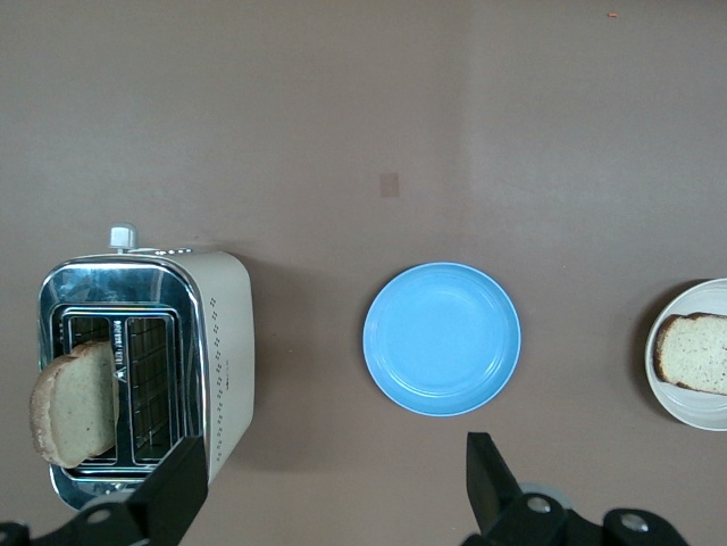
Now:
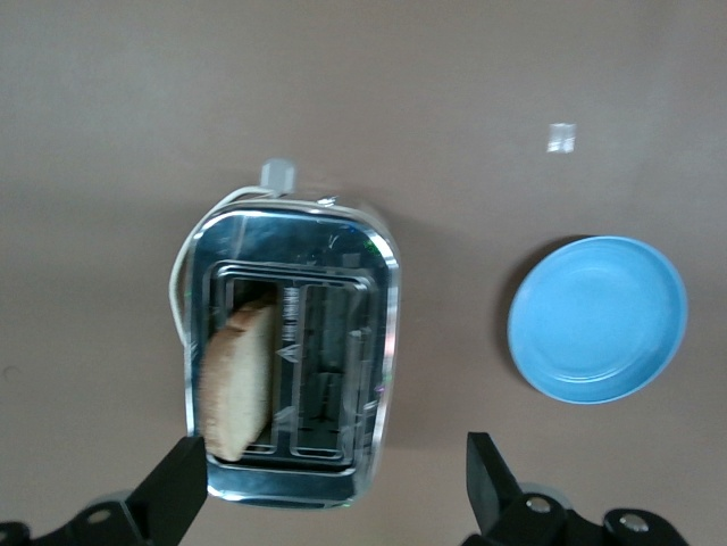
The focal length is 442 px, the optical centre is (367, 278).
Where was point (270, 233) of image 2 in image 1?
[95, 279]
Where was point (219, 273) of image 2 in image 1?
[61, 314]
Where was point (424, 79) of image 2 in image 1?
[268, 149]
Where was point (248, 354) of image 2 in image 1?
[82, 377]
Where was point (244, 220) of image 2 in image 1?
[75, 271]
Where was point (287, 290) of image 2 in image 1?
[114, 323]
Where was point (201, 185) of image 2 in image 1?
[97, 250]
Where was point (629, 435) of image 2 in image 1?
[501, 445]
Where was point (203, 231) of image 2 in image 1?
[47, 281]
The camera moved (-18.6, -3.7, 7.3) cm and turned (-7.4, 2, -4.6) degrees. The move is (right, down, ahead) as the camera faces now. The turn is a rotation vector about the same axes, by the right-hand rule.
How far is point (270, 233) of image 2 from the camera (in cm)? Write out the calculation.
In image 1: (95, 279)
Lens distortion: small
Corrected for the turn = (95, 279) rotated by (7.4, -2, 4.6) degrees = (73, 198)
Disparity in x = 73 - 270 = -197 px
Pixels from centre = 73 - 367 = -294 px
Depth = (focal length · move right - pixels from centre · move ahead) / disparity = (442 · (-18.6) - (-294) · 7.3) / (-197) = (-8221.2 - (-2146.2)) / (-197) = -6075 / (-197) = 30.8 cm
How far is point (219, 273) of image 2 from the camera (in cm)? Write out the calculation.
In image 1: (61, 314)
Lens distortion: small
Corrected for the turn = (61, 314) rotated by (7.4, -2, 4.6) degrees = (37, 231)
Disparity in x = 37 - 219 = -182 px
Pixels from centre = 37 - 367 = -330 px
Depth = (focal length · move right - pixels from centre · move ahead) / disparity = (442 · (-18.6) - (-330) · 7.3) / (-182) = (-8221.2 - (-2409)) / (-182) = -5812.2 / (-182) = 31.9 cm
